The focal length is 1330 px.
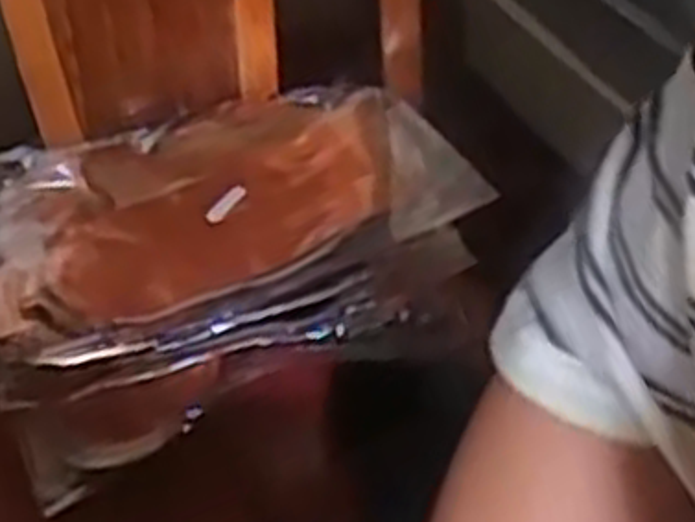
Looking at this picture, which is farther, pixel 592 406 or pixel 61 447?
pixel 61 447

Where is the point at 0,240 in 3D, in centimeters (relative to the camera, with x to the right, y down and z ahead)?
(-23.5, -1.4, 91.8)

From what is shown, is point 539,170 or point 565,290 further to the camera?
point 539,170

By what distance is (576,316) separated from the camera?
0.393 metres

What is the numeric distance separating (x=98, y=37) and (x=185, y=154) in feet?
0.471

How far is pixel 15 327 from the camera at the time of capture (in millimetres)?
813

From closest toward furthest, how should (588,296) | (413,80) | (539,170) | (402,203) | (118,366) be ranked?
(588,296)
(118,366)
(402,203)
(413,80)
(539,170)

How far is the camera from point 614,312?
1.248 feet

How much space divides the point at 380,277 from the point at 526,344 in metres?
0.427

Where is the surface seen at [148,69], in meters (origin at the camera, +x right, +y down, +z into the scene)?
(-0.162, -0.156, 1.093)

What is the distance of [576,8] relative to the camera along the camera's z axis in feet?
6.471

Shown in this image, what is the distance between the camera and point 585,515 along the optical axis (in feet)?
1.348

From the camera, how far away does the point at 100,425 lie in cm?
80.6

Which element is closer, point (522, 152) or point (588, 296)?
point (588, 296)

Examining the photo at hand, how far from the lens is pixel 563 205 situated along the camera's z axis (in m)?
0.834

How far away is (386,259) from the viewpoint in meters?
0.837

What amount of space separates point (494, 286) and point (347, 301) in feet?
0.302

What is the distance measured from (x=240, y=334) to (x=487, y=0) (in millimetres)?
1169

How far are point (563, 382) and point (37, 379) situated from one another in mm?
466

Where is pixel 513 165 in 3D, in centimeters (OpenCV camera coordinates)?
(24.5, -14.2, 195.6)

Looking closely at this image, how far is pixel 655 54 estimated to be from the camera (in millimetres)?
2071

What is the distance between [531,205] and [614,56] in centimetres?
126.0

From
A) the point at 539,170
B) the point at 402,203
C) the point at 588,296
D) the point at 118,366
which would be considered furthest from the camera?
the point at 539,170
